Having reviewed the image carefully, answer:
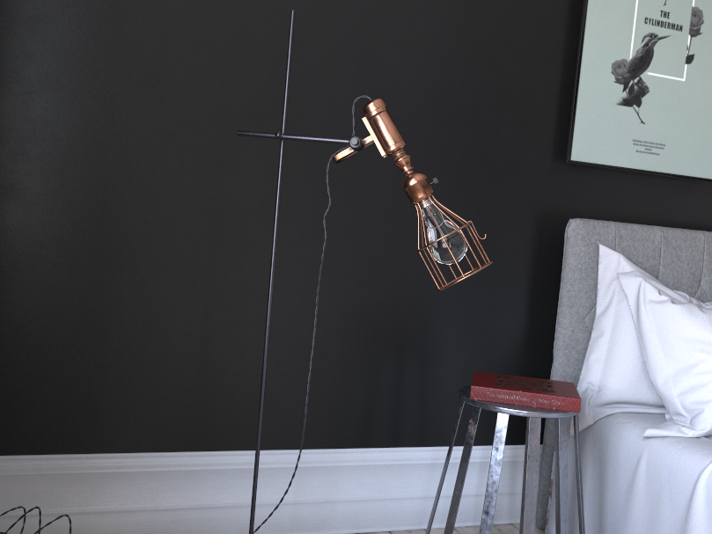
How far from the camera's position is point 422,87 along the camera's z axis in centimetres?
299

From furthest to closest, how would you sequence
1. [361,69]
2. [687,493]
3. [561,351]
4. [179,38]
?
[561,351] > [361,69] > [179,38] > [687,493]

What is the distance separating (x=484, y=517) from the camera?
2.39m

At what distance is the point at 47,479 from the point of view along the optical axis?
2649 millimetres

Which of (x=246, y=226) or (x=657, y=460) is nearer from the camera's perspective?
(x=657, y=460)

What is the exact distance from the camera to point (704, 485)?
2.35 m

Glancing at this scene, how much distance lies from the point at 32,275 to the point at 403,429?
1.48m

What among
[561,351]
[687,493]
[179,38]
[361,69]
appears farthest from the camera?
[561,351]

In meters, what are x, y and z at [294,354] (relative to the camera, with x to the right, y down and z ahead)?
(-0.23, 0.33, 2.91)

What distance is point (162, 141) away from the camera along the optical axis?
2.70m

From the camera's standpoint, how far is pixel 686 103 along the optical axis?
333cm

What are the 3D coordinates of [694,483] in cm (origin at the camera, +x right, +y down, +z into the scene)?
(106, 67, 238)

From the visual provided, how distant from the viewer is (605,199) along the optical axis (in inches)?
130

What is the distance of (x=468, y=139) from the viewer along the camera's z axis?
10.1 ft

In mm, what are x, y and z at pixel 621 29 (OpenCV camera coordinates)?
(1091, -974, 3193)

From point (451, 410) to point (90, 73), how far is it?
183 centimetres

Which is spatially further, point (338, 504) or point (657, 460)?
point (338, 504)

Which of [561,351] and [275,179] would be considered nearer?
[275,179]

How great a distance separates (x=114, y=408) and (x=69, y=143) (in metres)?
0.91

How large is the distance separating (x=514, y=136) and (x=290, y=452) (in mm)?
1521

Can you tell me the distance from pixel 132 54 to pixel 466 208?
1.35m

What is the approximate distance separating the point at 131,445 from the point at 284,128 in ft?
4.20

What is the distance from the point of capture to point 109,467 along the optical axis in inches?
107
